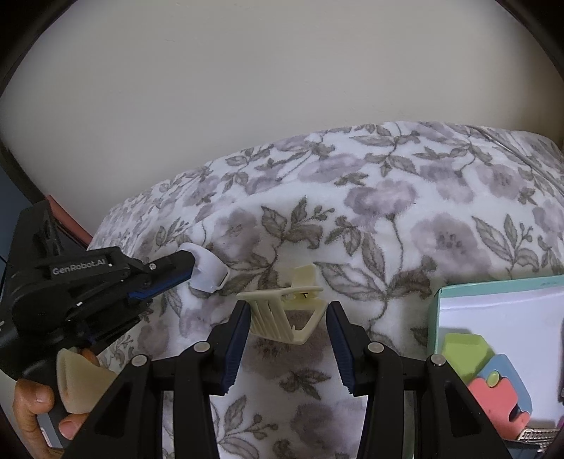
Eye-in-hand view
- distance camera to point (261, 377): 0.14 m
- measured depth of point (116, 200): 0.59 m
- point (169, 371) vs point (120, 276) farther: point (120, 276)
